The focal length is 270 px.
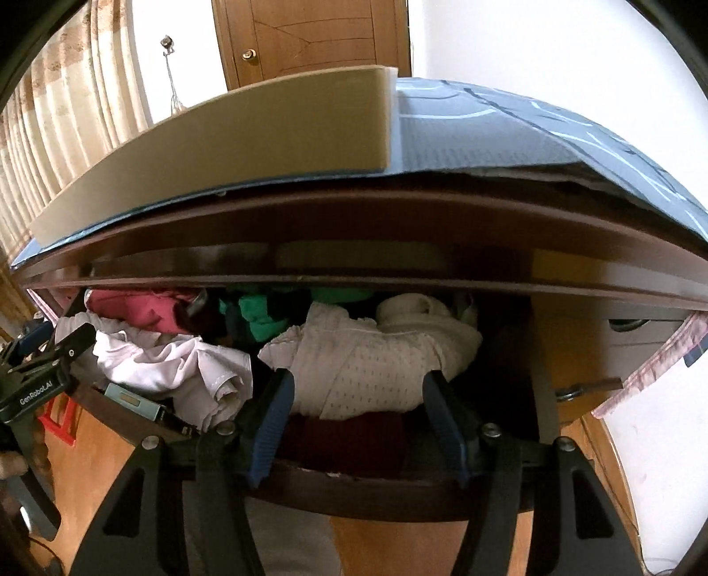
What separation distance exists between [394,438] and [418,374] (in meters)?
0.036

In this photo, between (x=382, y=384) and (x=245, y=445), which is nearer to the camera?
(x=245, y=445)

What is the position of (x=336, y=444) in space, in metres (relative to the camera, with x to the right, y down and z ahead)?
(-0.009, 0.069, 0.125)

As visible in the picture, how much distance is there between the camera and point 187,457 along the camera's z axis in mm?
63

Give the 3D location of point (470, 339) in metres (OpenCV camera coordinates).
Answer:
(0.072, 0.021, 0.160)

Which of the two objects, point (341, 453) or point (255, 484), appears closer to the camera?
point (255, 484)

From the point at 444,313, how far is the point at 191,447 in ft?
0.513

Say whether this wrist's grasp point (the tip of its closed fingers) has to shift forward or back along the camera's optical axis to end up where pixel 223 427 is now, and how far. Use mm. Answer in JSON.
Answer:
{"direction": "back", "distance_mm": 57}

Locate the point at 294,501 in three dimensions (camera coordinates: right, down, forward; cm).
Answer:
(-2.0, 6.5, 7.2)

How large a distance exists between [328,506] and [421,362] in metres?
0.091

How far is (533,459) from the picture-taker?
6.2cm

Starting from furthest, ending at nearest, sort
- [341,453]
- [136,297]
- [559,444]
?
[136,297], [341,453], [559,444]

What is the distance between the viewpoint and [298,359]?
138 millimetres

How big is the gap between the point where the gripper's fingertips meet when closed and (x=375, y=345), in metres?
0.025

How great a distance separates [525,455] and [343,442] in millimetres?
88

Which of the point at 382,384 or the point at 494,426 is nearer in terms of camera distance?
the point at 494,426

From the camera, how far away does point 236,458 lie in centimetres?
6.3

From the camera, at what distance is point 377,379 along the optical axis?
137 mm

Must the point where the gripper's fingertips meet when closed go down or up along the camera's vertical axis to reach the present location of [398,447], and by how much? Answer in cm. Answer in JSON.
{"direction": "down", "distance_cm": 3.4}

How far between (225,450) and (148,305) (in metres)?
0.161

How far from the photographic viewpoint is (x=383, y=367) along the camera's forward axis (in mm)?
140

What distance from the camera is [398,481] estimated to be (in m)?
0.074

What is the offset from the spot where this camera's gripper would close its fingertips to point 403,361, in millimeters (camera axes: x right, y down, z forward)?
(24, -7, 12)

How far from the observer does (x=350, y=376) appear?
13.6 cm

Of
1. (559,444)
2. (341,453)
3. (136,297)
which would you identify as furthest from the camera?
(136,297)

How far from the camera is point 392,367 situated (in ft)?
0.458

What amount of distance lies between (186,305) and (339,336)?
0.369 ft
